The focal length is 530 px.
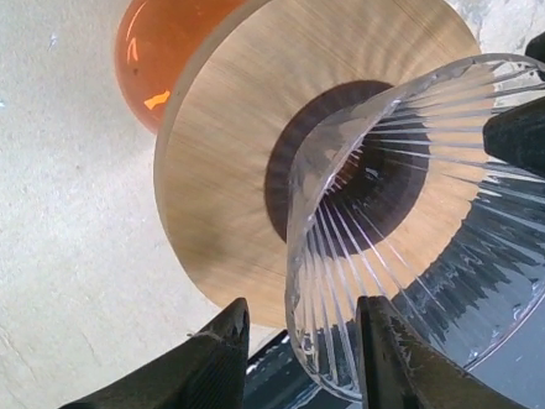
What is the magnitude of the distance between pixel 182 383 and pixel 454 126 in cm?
11.7

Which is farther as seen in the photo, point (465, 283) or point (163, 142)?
point (465, 283)

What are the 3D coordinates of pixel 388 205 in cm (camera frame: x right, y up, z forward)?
(4.0, 0.0, 17.9)

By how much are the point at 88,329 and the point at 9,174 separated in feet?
0.338

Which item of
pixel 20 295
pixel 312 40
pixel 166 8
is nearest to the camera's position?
pixel 312 40

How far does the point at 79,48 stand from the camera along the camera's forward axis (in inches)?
10.10

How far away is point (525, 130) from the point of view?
126 mm

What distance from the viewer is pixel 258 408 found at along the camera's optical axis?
406 millimetres

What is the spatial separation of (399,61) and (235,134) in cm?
5.5

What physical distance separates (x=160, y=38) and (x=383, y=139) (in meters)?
0.138

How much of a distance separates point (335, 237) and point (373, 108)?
5.3 cm

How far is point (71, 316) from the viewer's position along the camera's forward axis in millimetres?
313

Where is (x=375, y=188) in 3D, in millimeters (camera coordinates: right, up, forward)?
(36, 5, 180)

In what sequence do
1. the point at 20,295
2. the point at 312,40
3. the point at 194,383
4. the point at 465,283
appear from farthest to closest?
1. the point at 20,295
2. the point at 465,283
3. the point at 312,40
4. the point at 194,383

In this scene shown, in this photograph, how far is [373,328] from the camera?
0.384ft

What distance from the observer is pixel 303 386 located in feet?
1.360

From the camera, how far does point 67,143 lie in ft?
0.894

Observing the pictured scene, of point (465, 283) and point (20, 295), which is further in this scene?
point (20, 295)

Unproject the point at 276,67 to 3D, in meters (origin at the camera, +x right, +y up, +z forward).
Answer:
(0.002, 0.037, 0.144)

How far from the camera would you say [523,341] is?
0.528m

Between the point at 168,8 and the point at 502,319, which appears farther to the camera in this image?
the point at 168,8

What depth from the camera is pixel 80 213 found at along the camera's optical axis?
0.290 m
